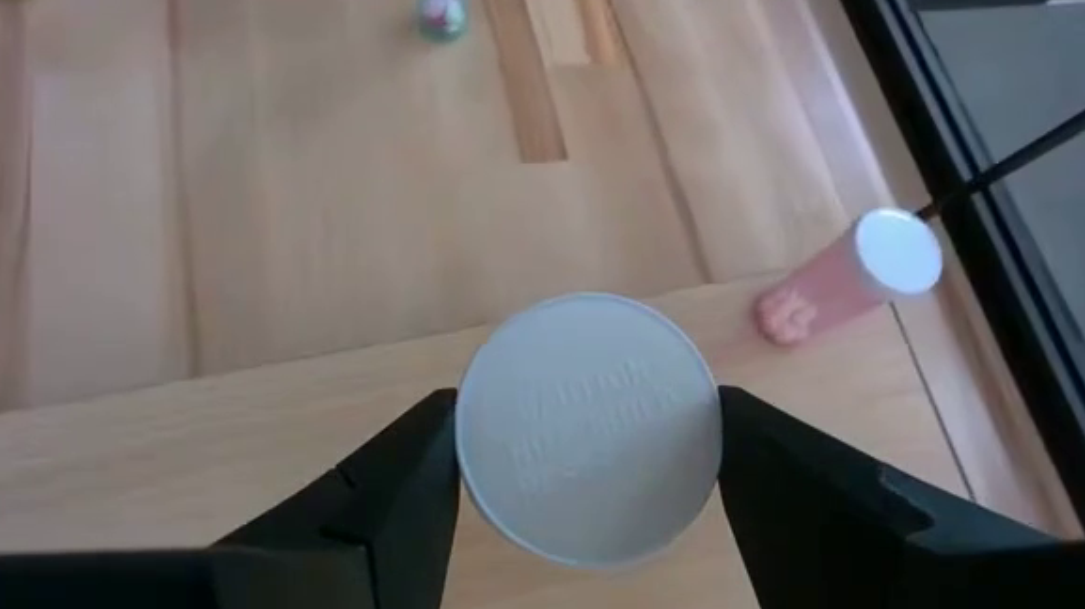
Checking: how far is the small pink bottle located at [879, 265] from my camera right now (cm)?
It's roughly 16.4 cm from the lens.
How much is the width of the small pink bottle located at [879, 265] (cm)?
Roughly 2.4 cm.
